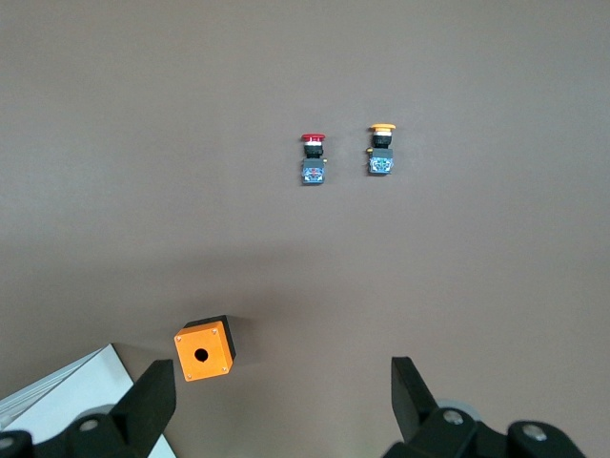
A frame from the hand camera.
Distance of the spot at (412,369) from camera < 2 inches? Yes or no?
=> No
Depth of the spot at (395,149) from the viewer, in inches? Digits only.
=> 23.8
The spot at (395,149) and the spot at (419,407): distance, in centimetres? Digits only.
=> 53.7
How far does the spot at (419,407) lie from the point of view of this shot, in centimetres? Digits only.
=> 11.4
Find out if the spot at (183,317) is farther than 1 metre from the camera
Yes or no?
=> No
